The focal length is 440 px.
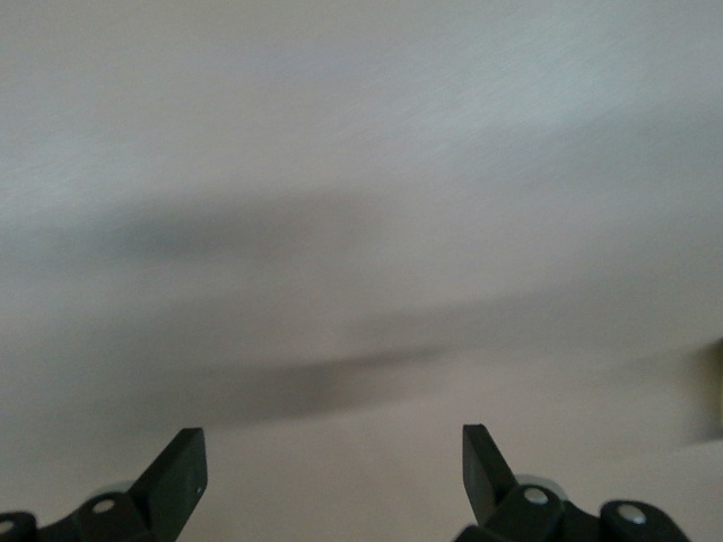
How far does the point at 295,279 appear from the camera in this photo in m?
0.22

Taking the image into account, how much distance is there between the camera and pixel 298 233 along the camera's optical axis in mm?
219

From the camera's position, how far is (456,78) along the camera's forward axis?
204 millimetres

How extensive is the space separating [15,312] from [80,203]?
0.226 feet

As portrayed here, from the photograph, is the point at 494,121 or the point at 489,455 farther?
the point at 494,121

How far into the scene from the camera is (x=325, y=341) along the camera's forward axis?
0.764 ft

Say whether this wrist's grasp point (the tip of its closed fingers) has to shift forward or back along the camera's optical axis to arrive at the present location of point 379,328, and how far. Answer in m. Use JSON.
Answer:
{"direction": "forward", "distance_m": 0.069}

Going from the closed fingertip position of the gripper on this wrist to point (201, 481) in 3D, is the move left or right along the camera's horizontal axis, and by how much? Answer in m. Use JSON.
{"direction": "left", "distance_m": 0.044}

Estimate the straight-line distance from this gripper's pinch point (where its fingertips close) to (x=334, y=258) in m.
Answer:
0.09

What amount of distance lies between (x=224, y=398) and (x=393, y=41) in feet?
0.66

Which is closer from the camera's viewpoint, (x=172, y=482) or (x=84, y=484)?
(x=172, y=482)

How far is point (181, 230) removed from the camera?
21.6 centimetres

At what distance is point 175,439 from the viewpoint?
5.38 inches

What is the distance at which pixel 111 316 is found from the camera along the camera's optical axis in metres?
0.23

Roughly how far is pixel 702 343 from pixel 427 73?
211 millimetres

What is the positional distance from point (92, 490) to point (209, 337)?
0.12 meters

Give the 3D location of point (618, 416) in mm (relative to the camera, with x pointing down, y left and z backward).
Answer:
(83, -147, -251)

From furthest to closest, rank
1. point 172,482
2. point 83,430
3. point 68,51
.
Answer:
point 83,430, point 68,51, point 172,482

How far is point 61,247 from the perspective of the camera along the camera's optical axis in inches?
8.48

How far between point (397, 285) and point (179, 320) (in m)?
0.12

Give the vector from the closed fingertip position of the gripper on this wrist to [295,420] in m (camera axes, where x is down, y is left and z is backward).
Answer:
(0.023, 0.028, -0.079)

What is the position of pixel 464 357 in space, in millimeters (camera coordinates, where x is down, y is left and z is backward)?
(46, -55, -238)

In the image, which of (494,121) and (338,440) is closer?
(494,121)

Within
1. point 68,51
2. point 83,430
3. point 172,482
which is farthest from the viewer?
point 83,430

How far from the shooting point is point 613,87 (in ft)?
0.68

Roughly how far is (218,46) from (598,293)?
0.23 metres

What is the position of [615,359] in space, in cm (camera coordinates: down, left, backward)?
(4.9, -14.0, -24.2)
